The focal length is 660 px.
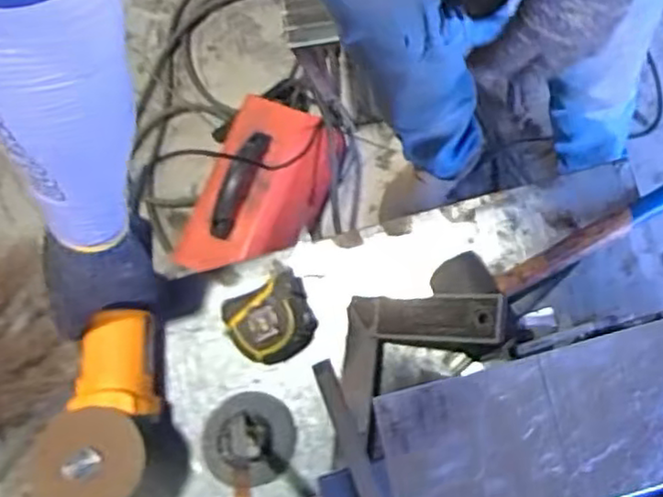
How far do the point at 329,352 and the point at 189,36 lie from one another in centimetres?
92.9

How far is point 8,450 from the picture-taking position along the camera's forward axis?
4.492 ft

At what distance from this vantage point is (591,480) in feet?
1.303

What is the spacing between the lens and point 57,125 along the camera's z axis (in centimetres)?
48.6

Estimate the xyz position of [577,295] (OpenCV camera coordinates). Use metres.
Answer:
(0.263, 0.051, 0.664)

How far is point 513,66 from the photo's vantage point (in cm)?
44.2

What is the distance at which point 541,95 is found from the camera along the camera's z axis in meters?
1.233

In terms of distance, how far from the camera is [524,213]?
698 mm

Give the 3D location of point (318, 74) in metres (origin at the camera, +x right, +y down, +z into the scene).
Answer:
(-0.008, -0.271, 1.051)

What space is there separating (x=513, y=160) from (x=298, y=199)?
0.408 meters

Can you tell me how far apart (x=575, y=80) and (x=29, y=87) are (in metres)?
0.572

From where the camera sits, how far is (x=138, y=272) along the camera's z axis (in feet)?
2.136

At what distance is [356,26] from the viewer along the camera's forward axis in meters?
0.650

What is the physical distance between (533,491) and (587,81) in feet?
1.761

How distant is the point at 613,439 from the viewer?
398mm

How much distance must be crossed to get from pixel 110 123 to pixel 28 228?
1058 mm

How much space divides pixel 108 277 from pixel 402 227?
0.934 feet

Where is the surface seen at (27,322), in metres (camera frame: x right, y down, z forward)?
(-0.537, 0.134, 1.426)
